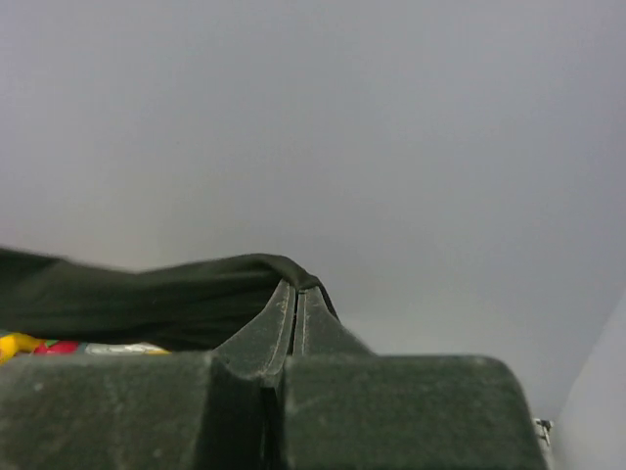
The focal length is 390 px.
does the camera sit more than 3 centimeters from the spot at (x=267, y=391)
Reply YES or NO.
YES.

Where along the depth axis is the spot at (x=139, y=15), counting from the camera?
49.7 centimeters.

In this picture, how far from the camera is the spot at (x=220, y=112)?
54.6 centimeters.

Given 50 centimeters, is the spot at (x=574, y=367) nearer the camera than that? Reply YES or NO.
NO.

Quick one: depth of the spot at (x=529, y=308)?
60.6 centimeters.

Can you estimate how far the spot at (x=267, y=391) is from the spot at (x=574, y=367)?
77.0 centimeters.

